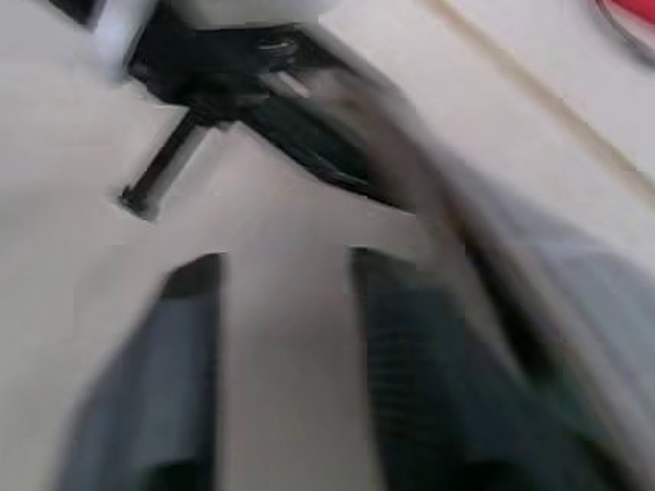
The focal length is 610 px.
Question: How much distance separates the camera from point [253, 69]? Reply in plain English.
Answer: 0.168 metres, roughly.

Question: Let me know the depth of point [583, 100]. Reply in plain English.
Answer: I'd say 0.367 metres.

Question: How far does point [305, 113] sit from point [201, 343]? Reply in plain English.
Answer: Close to 0.122 metres.

Question: As seen in the photo, which lies farther from the camera: point [449, 2] or point [305, 113]? Reply in plain English.
Answer: Looks like point [449, 2].

